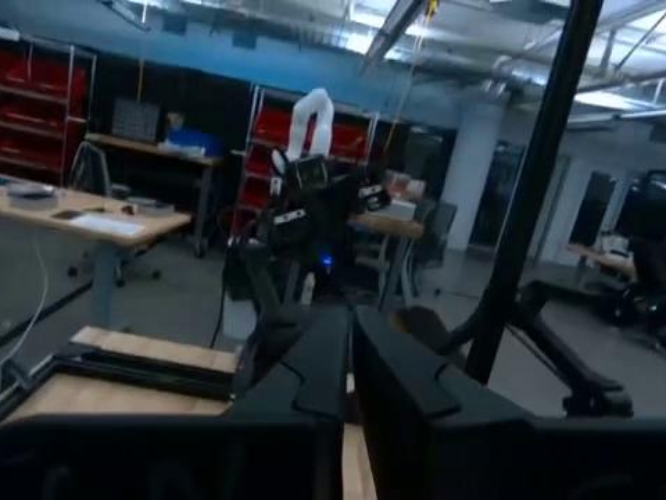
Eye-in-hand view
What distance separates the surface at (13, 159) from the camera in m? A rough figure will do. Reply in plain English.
The camera sees the surface at (13, 159) at a depth of 4.2 m.
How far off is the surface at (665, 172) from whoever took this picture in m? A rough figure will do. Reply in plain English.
The range from the camera to the surface at (665, 172) is 5.0 m.
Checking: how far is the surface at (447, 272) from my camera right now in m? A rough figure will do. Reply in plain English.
The depth of the surface at (447, 272) is 4.8 m.
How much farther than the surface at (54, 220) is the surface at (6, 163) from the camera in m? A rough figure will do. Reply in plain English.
The camera's distance to the surface at (6, 163) is greater than its distance to the surface at (54, 220) by 2.3 m.
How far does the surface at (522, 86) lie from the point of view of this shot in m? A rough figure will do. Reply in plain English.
The camera's distance to the surface at (522, 86) comes out to 5.0 m.
